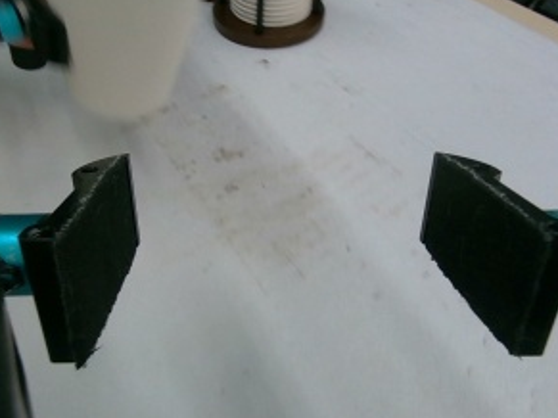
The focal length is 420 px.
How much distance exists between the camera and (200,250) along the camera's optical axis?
0.242 metres

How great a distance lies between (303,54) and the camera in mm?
370

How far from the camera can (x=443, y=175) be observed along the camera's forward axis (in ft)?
0.347

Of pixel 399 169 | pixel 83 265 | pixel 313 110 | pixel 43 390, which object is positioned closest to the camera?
pixel 83 265

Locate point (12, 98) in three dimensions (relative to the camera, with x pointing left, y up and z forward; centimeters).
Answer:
(21.4, 8.8, 31.5)

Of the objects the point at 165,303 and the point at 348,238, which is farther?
the point at 348,238

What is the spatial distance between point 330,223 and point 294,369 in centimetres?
9.1

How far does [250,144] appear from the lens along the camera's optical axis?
0.297 metres

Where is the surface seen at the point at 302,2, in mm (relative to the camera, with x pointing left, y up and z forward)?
(-20, 185, 372)

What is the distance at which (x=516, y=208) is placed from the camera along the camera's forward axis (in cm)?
8.5

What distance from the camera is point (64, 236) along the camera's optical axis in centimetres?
7.2

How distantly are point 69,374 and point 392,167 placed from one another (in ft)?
0.751

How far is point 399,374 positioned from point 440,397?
0.065 feet

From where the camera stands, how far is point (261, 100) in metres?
0.327

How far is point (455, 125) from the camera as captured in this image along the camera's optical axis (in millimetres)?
321

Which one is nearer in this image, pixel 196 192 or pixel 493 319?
pixel 493 319

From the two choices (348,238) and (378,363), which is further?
(348,238)

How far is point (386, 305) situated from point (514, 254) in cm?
15.1

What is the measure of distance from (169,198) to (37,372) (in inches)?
4.74

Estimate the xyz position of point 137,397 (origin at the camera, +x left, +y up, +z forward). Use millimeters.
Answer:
(67, -89, 191)

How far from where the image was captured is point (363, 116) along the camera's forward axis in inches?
12.69

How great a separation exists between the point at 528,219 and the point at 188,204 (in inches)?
8.18

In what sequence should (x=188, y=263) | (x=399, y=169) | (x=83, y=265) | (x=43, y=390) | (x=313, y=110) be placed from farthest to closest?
(x=313, y=110) → (x=399, y=169) → (x=188, y=263) → (x=43, y=390) → (x=83, y=265)
